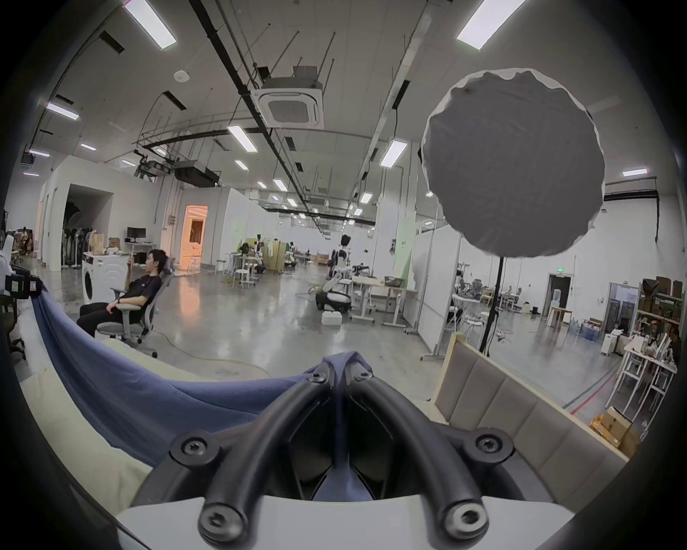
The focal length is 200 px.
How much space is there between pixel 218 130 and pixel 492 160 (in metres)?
5.41

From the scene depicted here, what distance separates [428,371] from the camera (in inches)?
79.08

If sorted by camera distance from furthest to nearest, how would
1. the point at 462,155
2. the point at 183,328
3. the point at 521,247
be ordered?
the point at 183,328 → the point at 521,247 → the point at 462,155

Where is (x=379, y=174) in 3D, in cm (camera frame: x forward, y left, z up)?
(611.6, -116.0, 331.2)

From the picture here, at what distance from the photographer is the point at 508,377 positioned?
1.547ft

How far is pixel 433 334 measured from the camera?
255.8 cm

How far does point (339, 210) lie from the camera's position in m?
7.21

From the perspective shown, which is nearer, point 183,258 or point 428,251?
point 428,251

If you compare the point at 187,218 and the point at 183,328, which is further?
the point at 187,218

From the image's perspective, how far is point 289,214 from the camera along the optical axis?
685.9 cm

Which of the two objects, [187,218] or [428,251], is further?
[187,218]

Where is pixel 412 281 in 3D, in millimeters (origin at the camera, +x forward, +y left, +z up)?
(3517, -1222, -108)

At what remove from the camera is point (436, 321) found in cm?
252.3

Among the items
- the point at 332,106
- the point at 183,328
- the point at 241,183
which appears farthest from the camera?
the point at 241,183

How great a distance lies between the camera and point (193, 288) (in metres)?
3.95

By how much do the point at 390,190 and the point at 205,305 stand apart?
5576 millimetres

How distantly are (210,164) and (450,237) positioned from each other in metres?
7.54

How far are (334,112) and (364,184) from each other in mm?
2835

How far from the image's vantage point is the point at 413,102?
316.6cm

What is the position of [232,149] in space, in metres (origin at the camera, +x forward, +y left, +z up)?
(5.402, 3.818, 4.291)

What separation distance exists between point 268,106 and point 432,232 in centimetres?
330.0

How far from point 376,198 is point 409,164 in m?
1.74

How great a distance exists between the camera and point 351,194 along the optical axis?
24.139 feet
